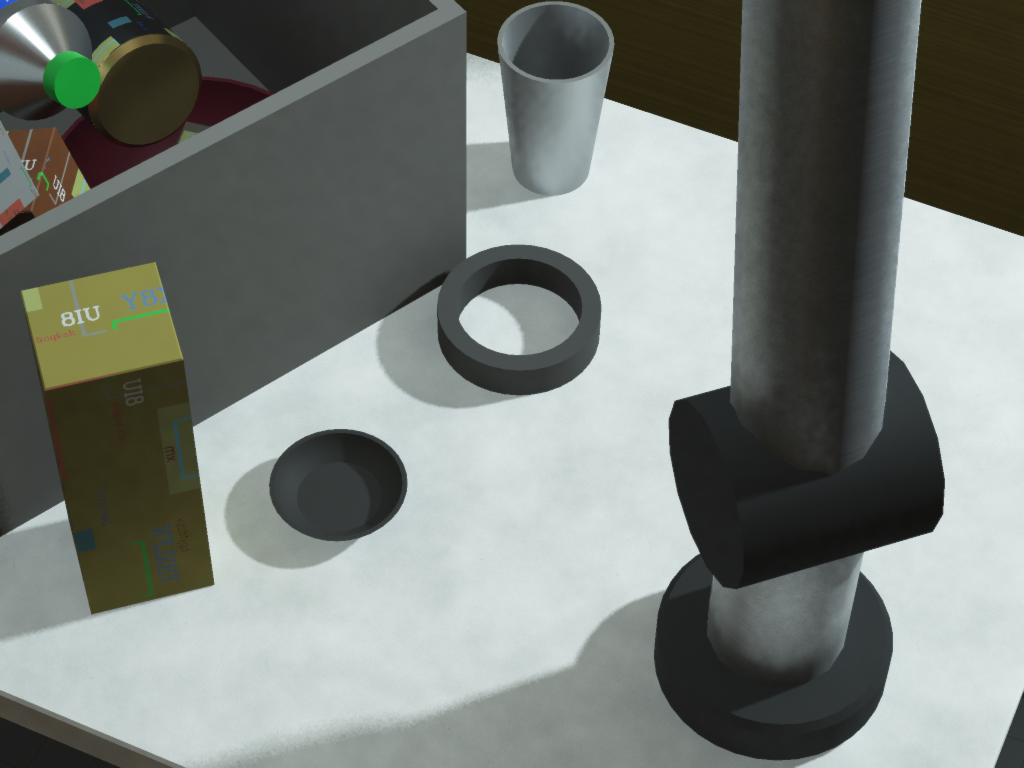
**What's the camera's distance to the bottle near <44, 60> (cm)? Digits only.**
144

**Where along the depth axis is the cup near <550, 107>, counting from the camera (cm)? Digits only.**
155

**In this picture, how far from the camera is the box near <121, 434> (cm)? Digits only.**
131

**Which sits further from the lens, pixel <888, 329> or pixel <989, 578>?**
pixel <989, 578>

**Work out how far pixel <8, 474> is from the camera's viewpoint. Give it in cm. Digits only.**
143

